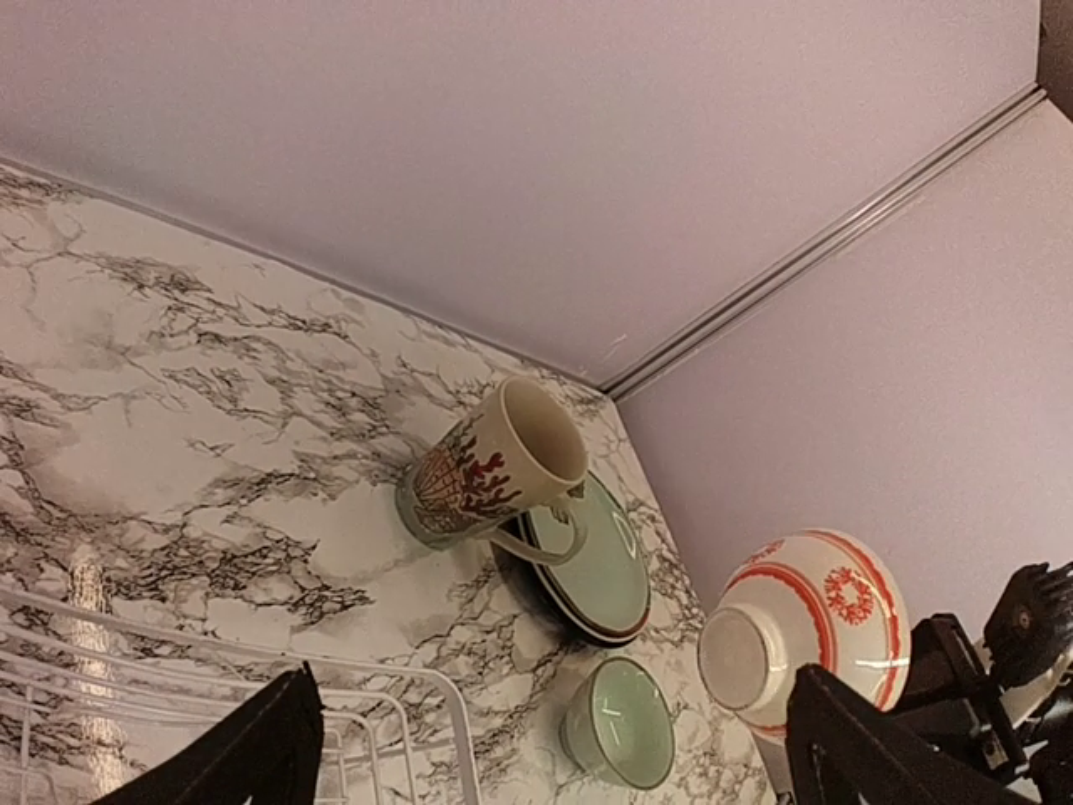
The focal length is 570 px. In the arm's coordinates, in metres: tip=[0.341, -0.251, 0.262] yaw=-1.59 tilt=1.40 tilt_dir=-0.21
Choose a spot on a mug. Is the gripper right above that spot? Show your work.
Mug: at (515, 457)
Spot straight below the gripper: (180, 783)
Gap right in the image ≈ 0.103 m
Gap up in the image ≈ 0.233 m
Image right, in the arm's axes = (cos(yaw), sin(yaw)) = (cos(-1.59), sin(-1.59)) = (-0.019, -1.000)
Image up, in the arm's axes = (-sin(yaw), cos(yaw)) = (1.000, -0.019)
Move = gap right · image right + gap up · image up = 0.103 · (-0.019, -1.000) + 0.233 · (1.000, -0.019) = (0.231, -0.107) m
Goal = tip + move = (0.341, -0.251) + (0.231, -0.107) = (0.572, -0.358) m
Distance to move = √(0.231² + (-0.107)²) = 0.255 m
Lined up (within 0.02 m)? 0.255 ≥ 0.02, so no
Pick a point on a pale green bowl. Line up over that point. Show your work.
Pale green bowl: at (616, 730)
Spot straight below the gripper: (180, 783)
Gap right in the image ≈ 0.337 m
Gap up in the image ≈ 0.129 m
Image right, in the arm's axes = (cos(yaw), sin(yaw)) = (cos(-1.59), sin(-1.59)) = (-0.019, -1.000)
Image up, in the arm's axes = (-sin(yaw), cos(yaw)) = (1.000, -0.019)
Move = gap right · image right + gap up · image up = 0.337 · (-0.019, -1.000) + 0.129 · (1.000, -0.019) = (0.123, -0.339) m
Goal = tip + move = (0.341, -0.251) + (0.123, -0.339) = (0.464, -0.590) m
Distance to move = √(0.123² + (-0.339)²) = 0.361 m
Lined up before the move (within 0.02 m)? 0.361 ≥ 0.02, so no
